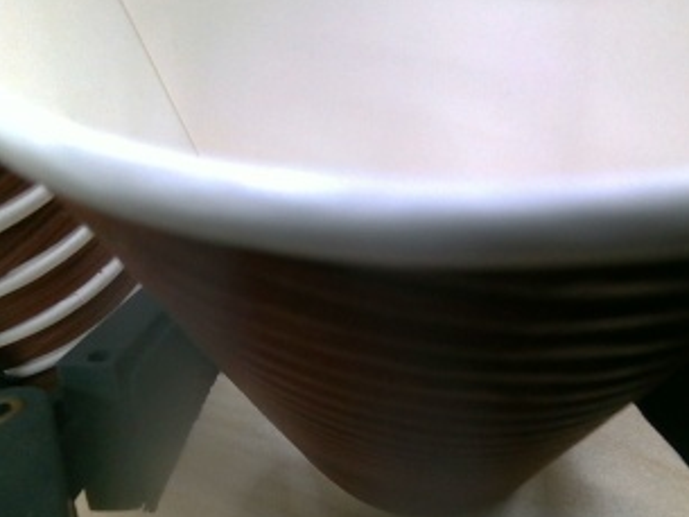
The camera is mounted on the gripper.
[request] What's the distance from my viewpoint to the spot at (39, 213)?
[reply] around 10.6 centimetres
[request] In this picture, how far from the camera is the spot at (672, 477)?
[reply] around 10.9 centimetres
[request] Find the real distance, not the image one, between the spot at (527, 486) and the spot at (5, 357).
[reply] around 12.5 centimetres
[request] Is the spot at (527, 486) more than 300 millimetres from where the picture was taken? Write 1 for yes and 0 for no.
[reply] 0
